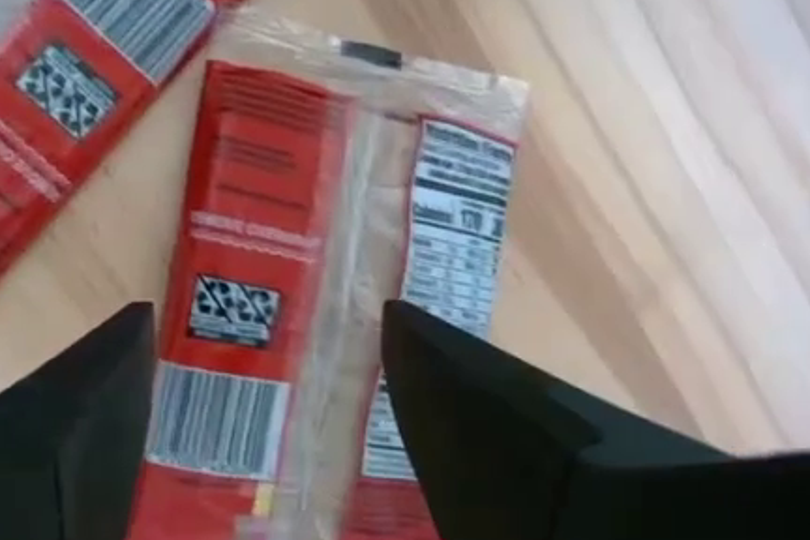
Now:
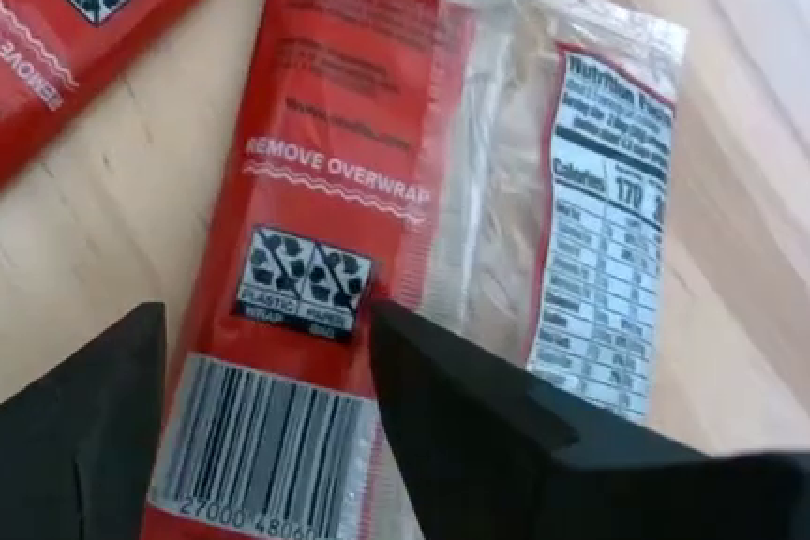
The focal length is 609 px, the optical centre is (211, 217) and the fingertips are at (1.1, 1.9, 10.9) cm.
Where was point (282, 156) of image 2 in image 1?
[214, 225]
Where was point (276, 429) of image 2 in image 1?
[219, 405]
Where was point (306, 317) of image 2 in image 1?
[236, 333]
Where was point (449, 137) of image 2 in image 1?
[334, 197]
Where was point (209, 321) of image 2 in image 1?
[171, 339]
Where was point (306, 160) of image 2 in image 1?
[231, 226]
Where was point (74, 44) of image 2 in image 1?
[65, 155]
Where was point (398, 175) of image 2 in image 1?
[297, 230]
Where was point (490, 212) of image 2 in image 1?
[363, 249]
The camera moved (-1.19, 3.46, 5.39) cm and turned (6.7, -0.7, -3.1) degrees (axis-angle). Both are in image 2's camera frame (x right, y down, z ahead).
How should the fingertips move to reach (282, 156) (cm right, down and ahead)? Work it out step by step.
Same point in image 1: (214, 225)
Lens distortion: small
Corrected for the turn = (214, 225) rotated by (-6.7, 0.7, 3.1) degrees = (219, 297)
Parallax in y = 297 - 156 = 141 px
Pixels from centre = 297 - 217 = 80 px
Depth = (focal length * move down - pixels from centre * move ahead) / parallax = (609 * 3.46 - 80 * 5.39) / 141 = (2107.14 - 431.2) / 141 = 1675.94 / 141 = 11.9 cm
Right of the camera = (x - centre x) * depth / focal length = (282 - 211) * 11.9 / 609 = 1.4 cm
Down from the camera = (y - centre y) * depth / focal length = (156 - 217) * 11.9 / 609 = -1.2 cm
From the fingertips = (right, down, depth) - fingertips = (1.4, -1.2, 11.9) - (1.1, 1.9, 10.9) = (0.3, -3.1, 1.0) cm
Between the fingers? no
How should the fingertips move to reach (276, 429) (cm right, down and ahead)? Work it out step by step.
Same point in image 1: (219, 405)
Lens distortion: small
Corrected for the turn = (219, 405) rotated by (-6.7, 0.7, 3.1) degrees = (214, 487)
Parallax in x = 214 - 276 = -62 px
Pixels from centre = 214 - 211 = 3 px
Depth = (focal length * move right - pixels from centre * move ahead) / parallax = (609 * (-1.19) - 3 * 5.39) / (-62) = (-724.71 - 16.17) / (-62) = -740.88 / (-62) = 11.9 cm
Right of the camera = (x - centre x) * depth / focal length = (276 - 211) * 11.9 / 609 = 1.3 cm
Down from the camera = (y - centre y) * depth / focal length = (429 - 217) * 11.9 / 609 = 4.1 cm
From the fingertips = (right, down, depth) - fingertips = (1.3, 4.1, 11.9) - (1.1, 1.9, 10.9) = (0.2, 2.2, 1.0) cm
Between the fingers? no
